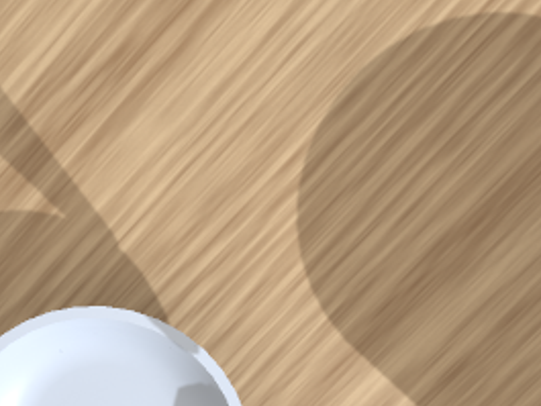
Guess how far the surface at (417, 402) is from the lens. Report lengths in cm. -> 18.8 centimeters
How far does the camera sit from the surface at (182, 300) in cm? -> 18.0 centimeters
What is the depth value of the surface at (317, 174) in cm? -> 18.2 centimeters
depth from camera for the surface at (158, 170)
Report lengths in cm. -> 17.7 centimeters
From the camera, how far is the surface at (43, 260) in cm? -> 17.6 centimeters
